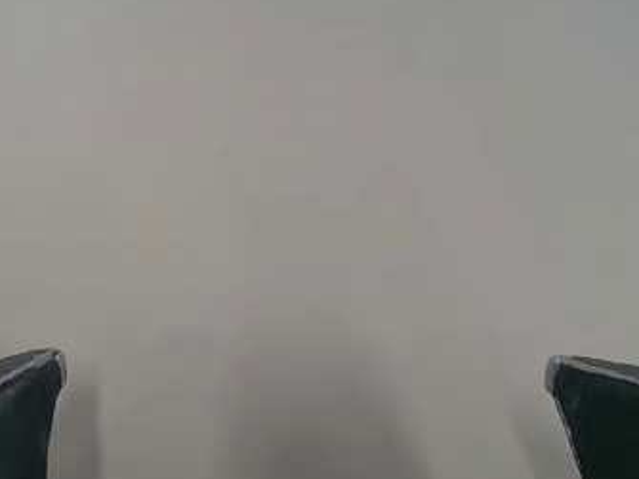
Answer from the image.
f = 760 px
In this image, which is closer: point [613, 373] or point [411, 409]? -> point [613, 373]
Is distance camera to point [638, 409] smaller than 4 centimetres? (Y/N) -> N
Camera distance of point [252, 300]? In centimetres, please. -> around 13.7 centimetres
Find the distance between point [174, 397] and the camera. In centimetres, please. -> around 11.6 centimetres
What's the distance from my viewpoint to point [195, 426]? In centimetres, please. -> around 11.3 centimetres
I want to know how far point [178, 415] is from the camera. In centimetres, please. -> around 11.4 centimetres
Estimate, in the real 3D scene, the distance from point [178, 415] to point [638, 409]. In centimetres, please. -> around 6.4 centimetres
